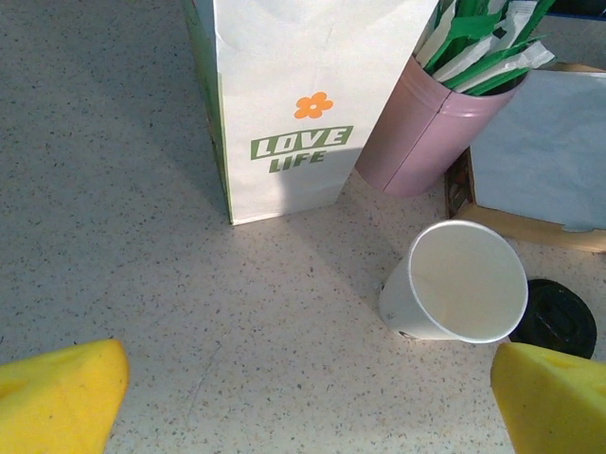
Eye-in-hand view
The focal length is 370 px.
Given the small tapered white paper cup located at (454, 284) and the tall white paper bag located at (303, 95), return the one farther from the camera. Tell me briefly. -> The small tapered white paper cup.
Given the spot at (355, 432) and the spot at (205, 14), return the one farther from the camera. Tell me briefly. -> The spot at (355, 432).
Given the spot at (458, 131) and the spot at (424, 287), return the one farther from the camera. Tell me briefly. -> The spot at (424, 287).
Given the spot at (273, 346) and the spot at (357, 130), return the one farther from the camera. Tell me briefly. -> The spot at (273, 346).
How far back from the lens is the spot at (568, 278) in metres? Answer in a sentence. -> It's about 0.387 meters away.
